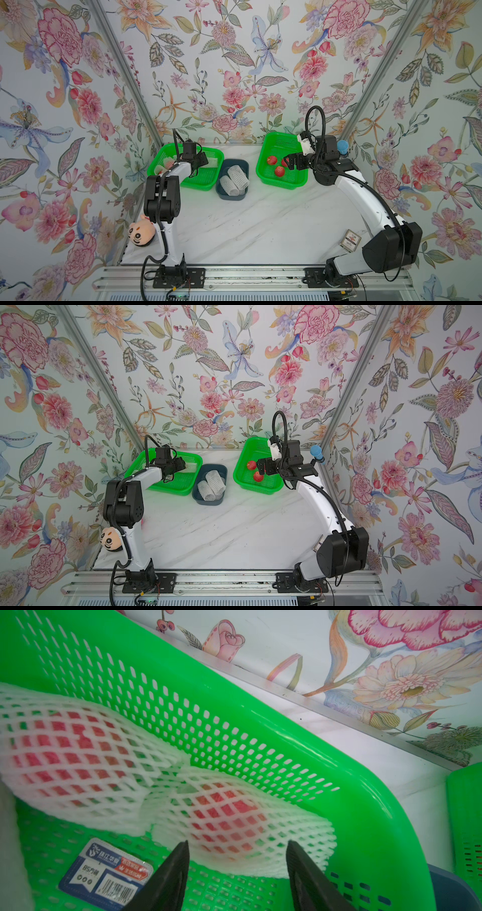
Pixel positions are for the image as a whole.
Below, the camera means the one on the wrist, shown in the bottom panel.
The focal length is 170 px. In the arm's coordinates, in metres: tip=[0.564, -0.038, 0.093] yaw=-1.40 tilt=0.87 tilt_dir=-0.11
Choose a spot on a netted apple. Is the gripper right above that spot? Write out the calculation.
Netted apple: pixel (223, 813)
Where the gripper would land: (230, 847)
Offset right in the picture ≈ -0.007 m
Offset up in the picture ≈ 0.019 m
Picture right, in the arm's axes = (cos(yaw), sin(yaw)) = (cos(-1.40), sin(-1.40)) = (0.170, -0.985)
Picture up, in the arm's axes = (-sin(yaw), cos(yaw)) = (0.985, 0.170)
Move = offset right · picture right + offset up · picture up = -0.007 · (0.170, -0.985) + 0.019 · (0.985, 0.170) = (0.018, 0.010) m
Target = tip + move = (0.564, -0.038) + (0.018, 0.010) = (0.582, -0.028) m
Length of the move = √(0.018² + 0.010²) = 0.021 m
Lined up (within 0.02 m)? 0.021 ≥ 0.02, so no
